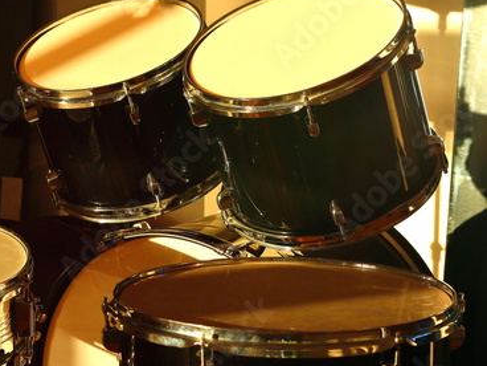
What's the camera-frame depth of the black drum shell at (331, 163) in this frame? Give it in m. 1.58 meters
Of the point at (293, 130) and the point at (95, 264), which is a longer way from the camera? The point at (95, 264)
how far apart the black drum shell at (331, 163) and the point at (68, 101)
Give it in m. 0.46 meters
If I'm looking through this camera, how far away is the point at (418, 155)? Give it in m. 1.64 meters
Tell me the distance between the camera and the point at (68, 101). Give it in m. 1.81 meters
